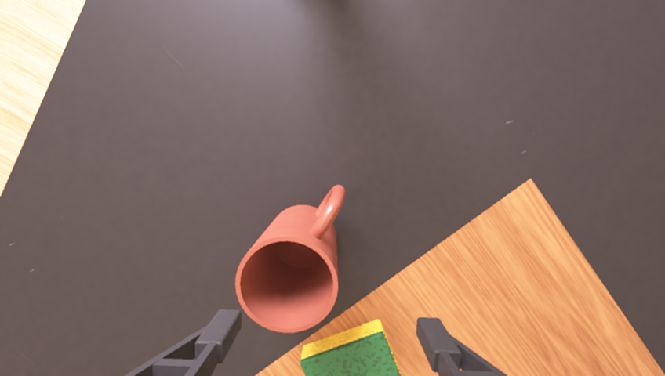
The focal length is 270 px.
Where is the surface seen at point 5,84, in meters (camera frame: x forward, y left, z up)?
(0.872, 1.041, 0.329)

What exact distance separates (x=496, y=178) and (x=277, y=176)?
213mm

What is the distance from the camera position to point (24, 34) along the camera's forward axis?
0.850 metres

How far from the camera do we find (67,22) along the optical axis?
0.845 m

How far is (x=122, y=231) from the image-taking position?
27.4cm

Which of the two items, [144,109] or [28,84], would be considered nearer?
[144,109]

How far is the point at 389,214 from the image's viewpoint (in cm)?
27.1

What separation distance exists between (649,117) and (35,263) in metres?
0.618

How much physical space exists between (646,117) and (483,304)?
0.234m

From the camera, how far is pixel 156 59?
0.822ft

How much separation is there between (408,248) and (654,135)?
0.254m

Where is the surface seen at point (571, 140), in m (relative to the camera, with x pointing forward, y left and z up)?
(0.260, -0.227, 0.045)

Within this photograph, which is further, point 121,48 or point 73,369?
point 73,369

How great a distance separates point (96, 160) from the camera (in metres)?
0.264

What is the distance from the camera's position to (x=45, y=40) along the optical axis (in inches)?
33.56

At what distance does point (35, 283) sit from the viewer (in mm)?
283

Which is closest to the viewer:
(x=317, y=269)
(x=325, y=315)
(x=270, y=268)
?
(x=325, y=315)
